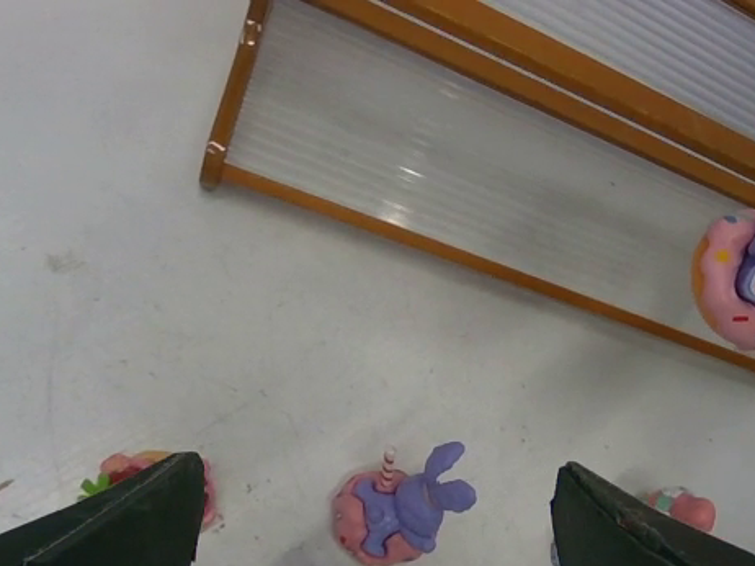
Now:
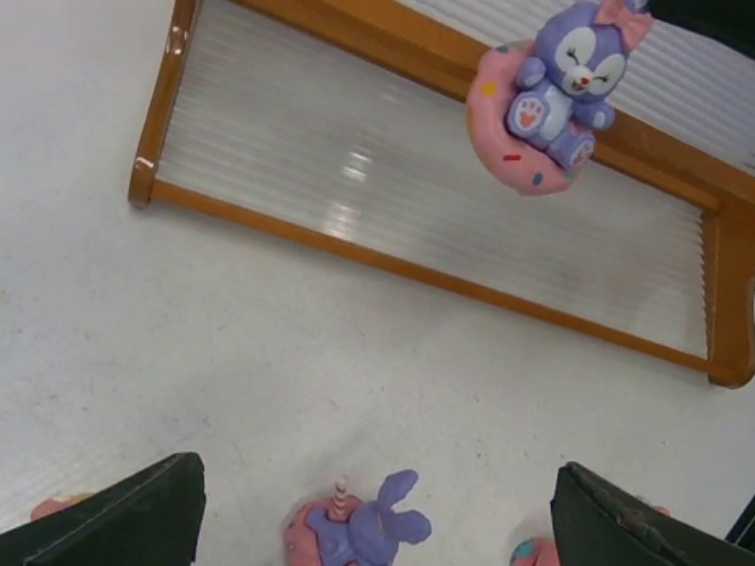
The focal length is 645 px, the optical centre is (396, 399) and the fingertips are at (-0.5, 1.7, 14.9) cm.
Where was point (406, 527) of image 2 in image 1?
[451, 496]
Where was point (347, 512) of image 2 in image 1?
[393, 484]
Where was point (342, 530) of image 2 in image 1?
[388, 501]
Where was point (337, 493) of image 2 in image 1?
[385, 464]
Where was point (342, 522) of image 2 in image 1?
[388, 493]
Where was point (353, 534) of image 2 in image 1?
[399, 504]
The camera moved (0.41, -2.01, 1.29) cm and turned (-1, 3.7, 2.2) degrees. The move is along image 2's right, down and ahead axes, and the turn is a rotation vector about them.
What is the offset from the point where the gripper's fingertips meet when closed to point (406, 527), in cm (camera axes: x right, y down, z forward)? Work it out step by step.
In image 1: (451, 496)
Lens distortion: small
Corrected for the turn = (451, 496) rotated by (1, -3.7, -2.2) degrees = (413, 483)
Shift in y = 483 - 527 = -44 px
Pixels from centre = 483 - 399 = 84 px
Depth = (focal length · move down - pixels from centre · move ahead) / shift = (645 · (-2.01) - 84 · 1.29) / (-44) = (-1296.45 - 108.36) / (-44) = -1404.81 / (-44) = 31.9 cm
Right of the camera = (x - centre x) · depth / focal length = (406 - 396) · 31.9 / 645 = 0.5 cm
Down from the camera = (y - centre y) · depth / focal length = (527 - 399) · 31.9 / 645 = 6.3 cm
From the fingertips = (right, down, depth) - fingertips = (0.5, 6.3, 31.9) - (-0.5, 1.7, 14.9) = (1.0, 4.6, 17.0) cm
Between the fingers? no
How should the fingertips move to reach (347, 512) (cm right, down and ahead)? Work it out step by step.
In image 1: (393, 484)
Lens distortion: small
Corrected for the turn = (393, 484) rotated by (1, -3.7, -2.2) degrees = (354, 474)
Shift in y = 474 - 512 = -38 px
Pixels from centre = 474 - 399 = 75 px
Depth = (focal length · move down - pixels from centre · move ahead) / shift = (645 · (-2.01) - 75 · 1.29) / (-38) = (-1296.45 - 96.75) / (-38) = -1393.2 / (-38) = 36.7 cm
Right of the camera = (x - centre x) · depth / focal length = (347 - 396) · 36.7 / 645 = -2.8 cm
Down from the camera = (y - centre y) · depth / focal length = (512 - 399) · 36.7 / 645 = 6.4 cm
From the fingertips = (right, down, depth) - fingertips = (-2.8, 6.4, 36.7) - (-0.5, 1.7, 14.9) = (-2.3, 4.7, 21.8) cm
Between the fingers? no
